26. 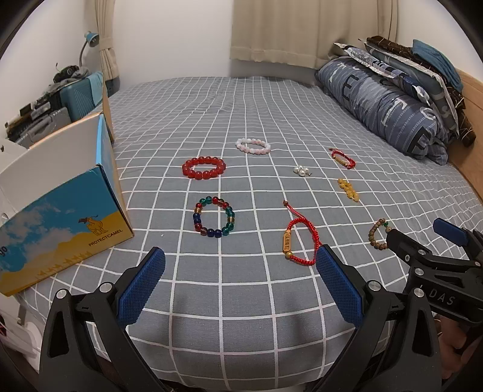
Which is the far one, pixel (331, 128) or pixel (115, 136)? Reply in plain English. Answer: Pixel (331, 128) is farther.
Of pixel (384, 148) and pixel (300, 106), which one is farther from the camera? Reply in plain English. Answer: That's pixel (300, 106).
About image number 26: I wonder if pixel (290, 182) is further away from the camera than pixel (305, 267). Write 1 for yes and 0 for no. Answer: 1
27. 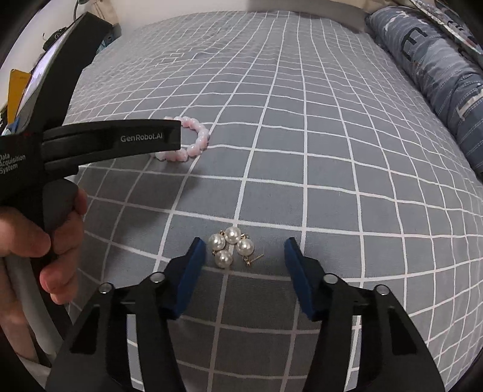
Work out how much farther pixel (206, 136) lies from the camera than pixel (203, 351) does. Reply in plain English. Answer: The gap is 3.3 inches.
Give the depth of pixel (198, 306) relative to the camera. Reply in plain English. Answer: That's 4.0 inches.
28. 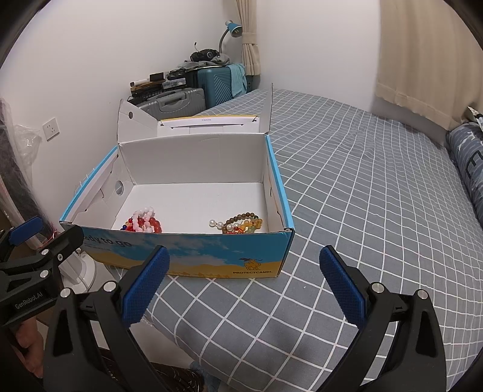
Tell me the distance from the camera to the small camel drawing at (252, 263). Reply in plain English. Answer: About 8.7 inches from the camera.
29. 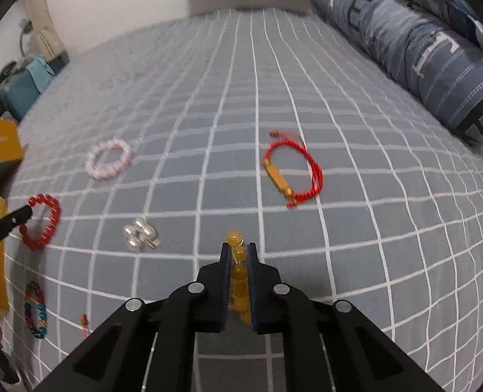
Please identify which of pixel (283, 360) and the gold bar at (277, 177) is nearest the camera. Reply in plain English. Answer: That's pixel (283, 360).
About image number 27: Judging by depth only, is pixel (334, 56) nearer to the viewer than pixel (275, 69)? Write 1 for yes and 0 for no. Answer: 0
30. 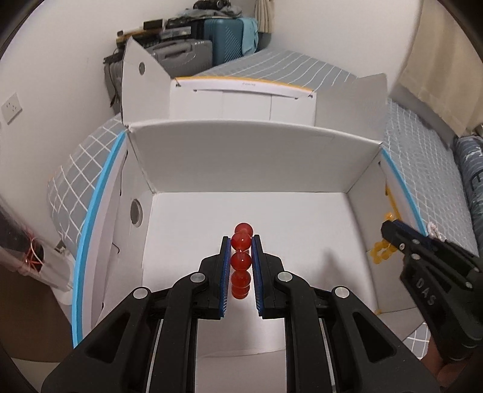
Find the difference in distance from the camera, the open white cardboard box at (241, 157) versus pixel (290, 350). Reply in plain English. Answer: Roughly 6.9 inches.
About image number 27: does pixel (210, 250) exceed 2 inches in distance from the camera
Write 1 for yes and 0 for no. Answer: 1
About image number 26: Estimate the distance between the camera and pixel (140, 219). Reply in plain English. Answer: Maybe 9.4 inches.
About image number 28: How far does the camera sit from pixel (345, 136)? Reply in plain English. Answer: 27.8 inches or so.
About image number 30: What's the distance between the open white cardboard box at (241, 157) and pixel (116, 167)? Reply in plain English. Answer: That's roughly 5.5 inches.
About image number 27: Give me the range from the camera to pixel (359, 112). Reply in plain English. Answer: I'd estimate 8.4 inches.
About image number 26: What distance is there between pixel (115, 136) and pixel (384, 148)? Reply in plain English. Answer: Straight line: 35.9 inches.
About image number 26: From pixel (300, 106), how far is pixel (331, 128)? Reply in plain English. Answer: Roughly 10.2 inches.
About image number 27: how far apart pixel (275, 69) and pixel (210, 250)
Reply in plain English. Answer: About 13.0 inches, straight-line.
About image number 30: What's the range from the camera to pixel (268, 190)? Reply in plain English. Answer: 10.9 inches.
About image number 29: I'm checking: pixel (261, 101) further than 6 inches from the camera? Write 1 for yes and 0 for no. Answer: 1
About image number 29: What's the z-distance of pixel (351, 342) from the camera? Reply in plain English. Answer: The camera is 1.6 inches from pixel (351, 342).
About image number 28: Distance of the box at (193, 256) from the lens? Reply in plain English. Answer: It's roughly 8.1 inches from the lens.
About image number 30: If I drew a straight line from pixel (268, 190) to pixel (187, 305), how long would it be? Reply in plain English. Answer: approx 9.1 inches
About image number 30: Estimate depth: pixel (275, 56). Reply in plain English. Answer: Approximately 31.1 inches.
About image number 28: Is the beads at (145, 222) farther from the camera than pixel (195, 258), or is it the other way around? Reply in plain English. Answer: The beads at (145, 222), by depth.
